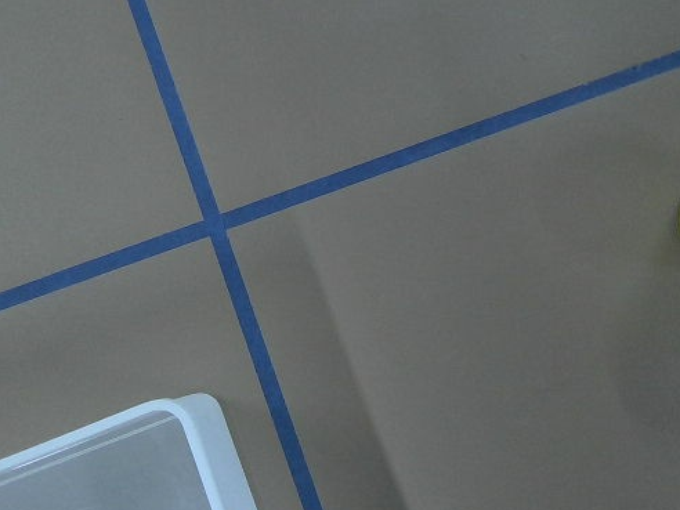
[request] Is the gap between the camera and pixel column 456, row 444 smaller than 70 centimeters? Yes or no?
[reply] yes
